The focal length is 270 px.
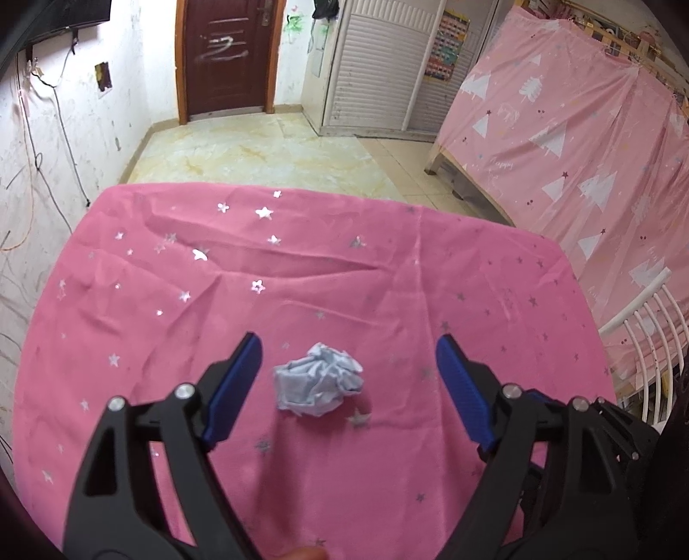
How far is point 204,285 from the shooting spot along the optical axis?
159 mm

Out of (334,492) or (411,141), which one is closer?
(334,492)

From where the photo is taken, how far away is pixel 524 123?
1.061 m

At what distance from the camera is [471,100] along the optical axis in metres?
1.295

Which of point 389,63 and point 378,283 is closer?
point 378,283

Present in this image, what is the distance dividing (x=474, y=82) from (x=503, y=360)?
1.796 meters

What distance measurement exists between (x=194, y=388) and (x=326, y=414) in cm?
8.0

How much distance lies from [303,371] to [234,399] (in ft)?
0.146

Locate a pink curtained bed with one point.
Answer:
(581,142)

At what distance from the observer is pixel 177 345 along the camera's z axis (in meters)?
0.131

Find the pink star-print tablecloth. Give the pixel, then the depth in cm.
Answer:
(302, 266), 18.3 cm

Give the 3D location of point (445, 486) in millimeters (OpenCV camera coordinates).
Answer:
(56, 124, 108)

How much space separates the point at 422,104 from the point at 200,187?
2377 millimetres

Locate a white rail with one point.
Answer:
[652,352]

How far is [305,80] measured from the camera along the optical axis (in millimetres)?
1903

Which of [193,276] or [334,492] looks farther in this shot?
[193,276]

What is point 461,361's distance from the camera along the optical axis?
9.1cm

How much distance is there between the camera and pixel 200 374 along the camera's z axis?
0.125m

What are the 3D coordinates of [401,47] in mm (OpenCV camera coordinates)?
(402, -1683, 1423)

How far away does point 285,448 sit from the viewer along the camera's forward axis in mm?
112
